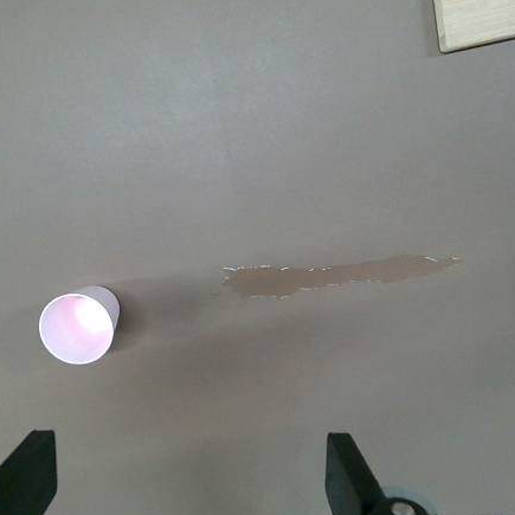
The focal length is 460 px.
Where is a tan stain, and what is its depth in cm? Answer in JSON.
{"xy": [262, 281], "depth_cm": 54.8}
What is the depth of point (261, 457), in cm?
59.3
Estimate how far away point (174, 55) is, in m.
0.497
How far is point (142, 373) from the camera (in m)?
0.569
